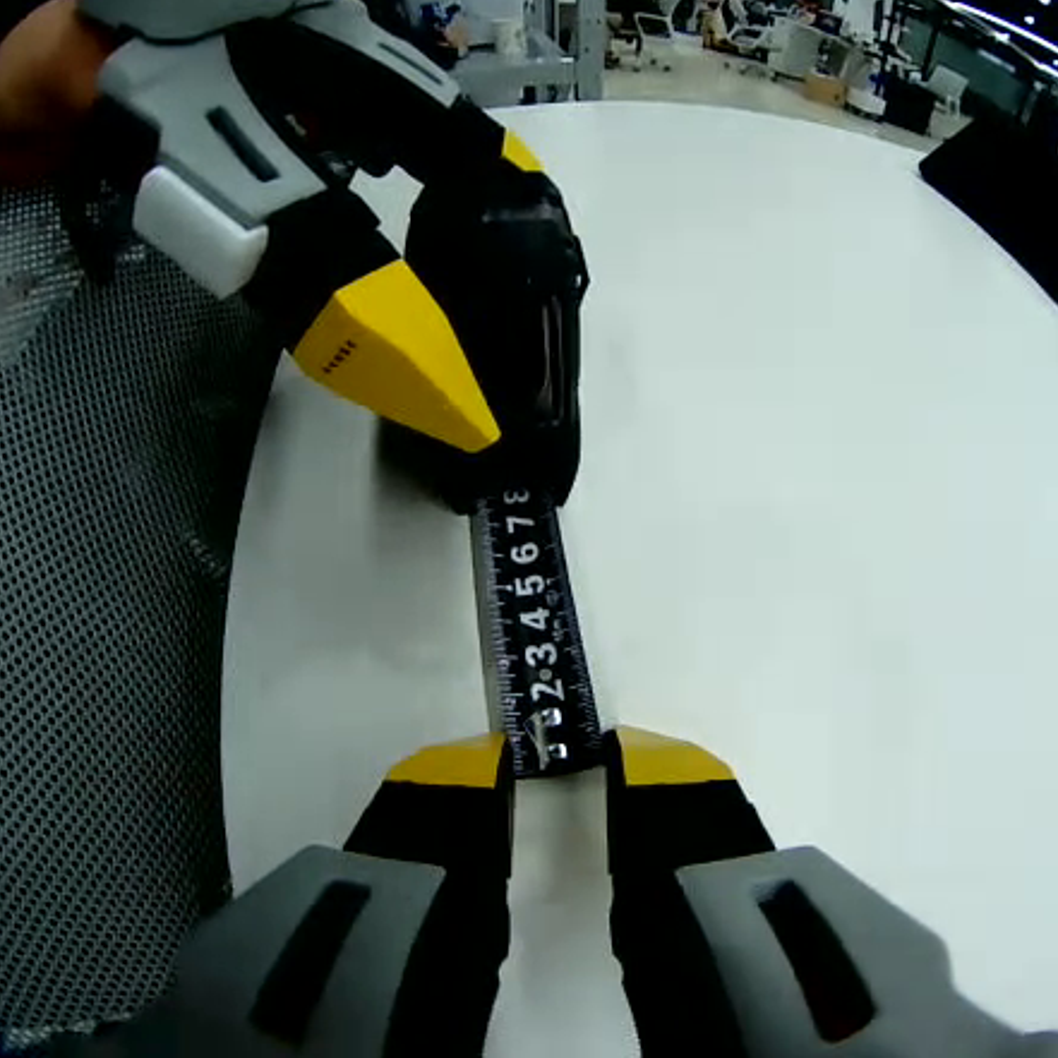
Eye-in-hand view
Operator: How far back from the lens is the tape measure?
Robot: Estimated at 12.8 cm.
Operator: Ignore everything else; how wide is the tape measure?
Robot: Around 2.5 cm, I'd say.
